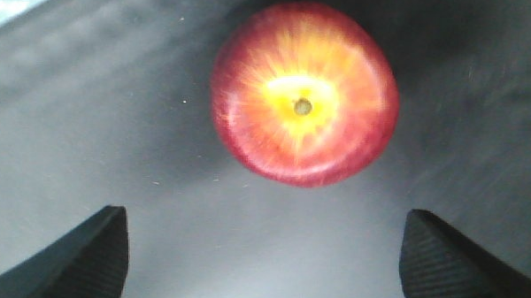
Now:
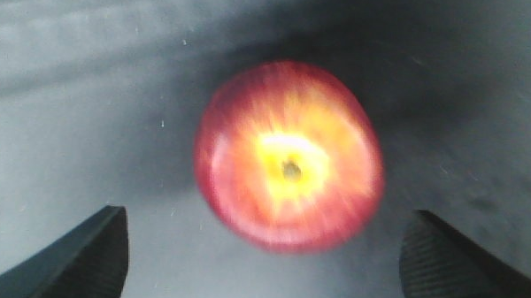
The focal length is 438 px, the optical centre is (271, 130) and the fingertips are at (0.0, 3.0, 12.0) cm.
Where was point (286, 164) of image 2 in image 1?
[296, 101]
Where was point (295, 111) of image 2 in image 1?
[290, 49]
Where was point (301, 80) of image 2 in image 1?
[290, 17]
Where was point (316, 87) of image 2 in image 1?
[307, 21]
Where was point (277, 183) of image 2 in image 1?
[292, 121]
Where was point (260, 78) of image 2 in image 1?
[251, 27]
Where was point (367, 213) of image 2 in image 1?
[384, 125]
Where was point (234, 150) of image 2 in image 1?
[244, 100]
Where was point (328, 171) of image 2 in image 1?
[338, 97]
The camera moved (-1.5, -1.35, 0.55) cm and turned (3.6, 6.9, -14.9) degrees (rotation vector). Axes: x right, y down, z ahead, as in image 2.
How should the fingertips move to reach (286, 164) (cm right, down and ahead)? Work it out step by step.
Match in image 1: (296, 101)
Lens distortion: small
With the camera's turn undone = (296, 101) rotated by (-3.6, -6.9, 14.9) degrees = (247, 129)
Disparity in x = 247 - 286 = -39 px
Pixels from centre = 247 - 271 = -24 px
Depth = (focal length * move right - pixels from centre * move ahead) / disparity = (438 * (-1.5) - (-24) * 0.55) / (-39) = (-657 - (-13.2)) / (-39) = -643.8 / (-39) = 16.5 cm
Right of the camera = (x - centre x) * depth / focal length = (286 - 271) * 16.5 / 438 = 0.6 cm
Down from the camera = (y - centre y) * depth / focal length = (164 - 130) * 16.5 / 438 = 1.3 cm
From the fingertips = (right, down, depth) - fingertips = (0.6, 1.3, 16.5) - (0.0, 3.0, 12.0) = (0.6, -1.7, 4.5) cm
If I closed now, would that point be between the fingertips? no
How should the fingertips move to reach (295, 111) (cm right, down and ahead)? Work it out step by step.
Match in image 1: (290, 49)
Lens distortion: small
With the camera's turn undone = (290, 49) rotated by (-3.6, -6.9, 14.9) degrees = (254, 78)
Disparity in x = 254 - 295 = -41 px
Pixels from centre = 254 - 271 = -17 px
Depth = (focal length * move right - pixels from centre * move ahead) / disparity = (438 * (-1.5) - (-17) * 0.55) / (-41) = (-657 - (-9.35)) / (-41) = -647.65 / (-41) = 15.8 cm
Right of the camera = (x - centre x) * depth / focal length = (295 - 271) * 15.8 / 438 = 0.9 cm
Down from the camera = (y - centre y) * depth / focal length = (111 - 130) * 15.8 / 438 = -0.7 cm
From the fingertips = (right, down, depth) - fingertips = (0.9, -0.7, 15.8) - (0.0, 3.0, 12.0) = (0.9, -3.7, 3.8) cm
If I closed now, would that point be between the fingertips? no
